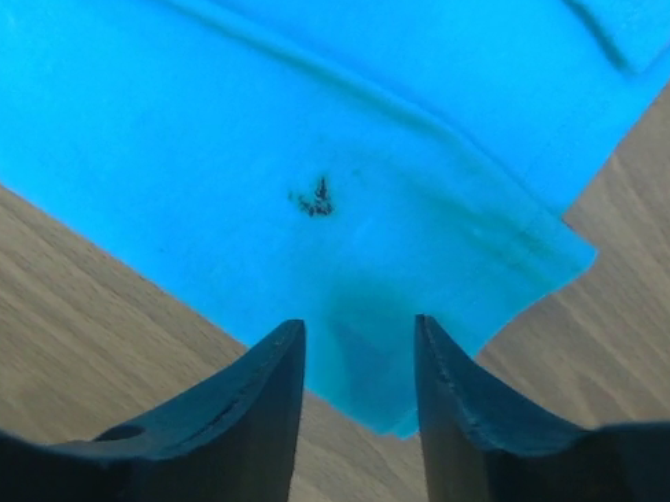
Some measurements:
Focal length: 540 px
Looking at this photo, what's the depth of point x=304, y=187?
(a) 6.2 inches (b) 3.1 inches (c) 24.1 inches (d) 12.2 inches
a
What's the range from the camera to point x=114, y=47?
(a) 1.3 inches (b) 5.8 inches (c) 12.5 inches (d) 2.7 inches
b
Given 11 inches, is point x=243, y=28 nearer the camera than that?
(a) Yes (b) No
a
